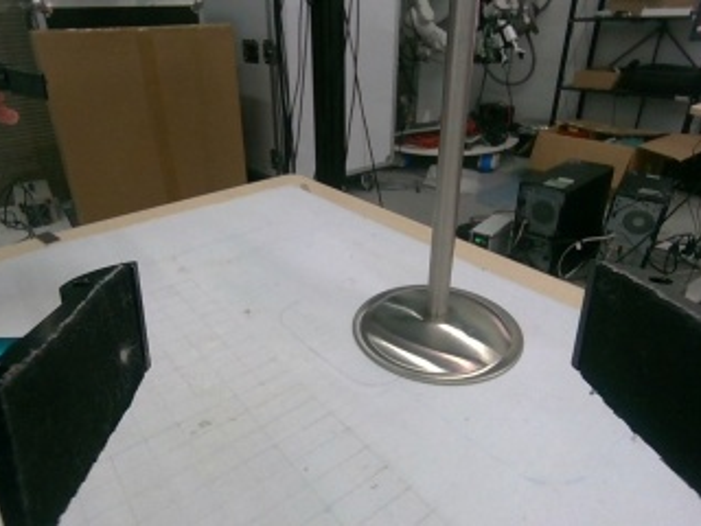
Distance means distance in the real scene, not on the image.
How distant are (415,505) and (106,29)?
6.379 feet

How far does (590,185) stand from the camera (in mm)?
1709

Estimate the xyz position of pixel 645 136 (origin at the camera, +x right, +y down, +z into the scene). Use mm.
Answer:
(1448, -625, 2479)

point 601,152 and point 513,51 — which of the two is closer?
point 601,152

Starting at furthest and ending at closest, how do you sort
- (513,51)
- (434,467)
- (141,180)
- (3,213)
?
1. (513,51)
2. (3,213)
3. (141,180)
4. (434,467)

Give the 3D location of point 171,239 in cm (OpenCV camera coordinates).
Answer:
(-23.9, -3.1, 61.6)

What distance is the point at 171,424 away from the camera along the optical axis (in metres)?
0.33

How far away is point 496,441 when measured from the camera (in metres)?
0.33

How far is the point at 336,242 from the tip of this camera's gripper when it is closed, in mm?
491

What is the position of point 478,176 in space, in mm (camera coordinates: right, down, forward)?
(749, -514, 2897)

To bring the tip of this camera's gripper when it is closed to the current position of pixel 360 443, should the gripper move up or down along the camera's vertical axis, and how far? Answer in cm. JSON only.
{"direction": "down", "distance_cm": 11.5}

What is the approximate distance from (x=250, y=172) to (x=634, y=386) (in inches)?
103.93

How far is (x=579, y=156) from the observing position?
2468 millimetres

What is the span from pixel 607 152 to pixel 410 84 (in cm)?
134.7

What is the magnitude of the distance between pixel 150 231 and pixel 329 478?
0.47 metres

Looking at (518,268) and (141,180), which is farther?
(141,180)

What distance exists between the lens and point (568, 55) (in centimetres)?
308.7

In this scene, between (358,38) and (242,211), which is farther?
(358,38)

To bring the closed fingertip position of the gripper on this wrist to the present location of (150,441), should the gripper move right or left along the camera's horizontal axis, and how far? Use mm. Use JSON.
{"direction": "left", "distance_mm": 138}

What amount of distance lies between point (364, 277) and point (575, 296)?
0.687 feet

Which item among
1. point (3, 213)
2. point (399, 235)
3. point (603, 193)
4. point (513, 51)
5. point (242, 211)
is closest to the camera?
point (399, 235)

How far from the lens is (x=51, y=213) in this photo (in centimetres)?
207.2

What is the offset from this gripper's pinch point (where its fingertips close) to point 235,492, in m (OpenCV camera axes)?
(-0.070, 0.134, 0.173)

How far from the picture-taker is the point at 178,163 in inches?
77.43

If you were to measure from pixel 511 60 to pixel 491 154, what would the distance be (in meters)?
0.85

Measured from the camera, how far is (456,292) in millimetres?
478

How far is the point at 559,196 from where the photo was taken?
1628mm
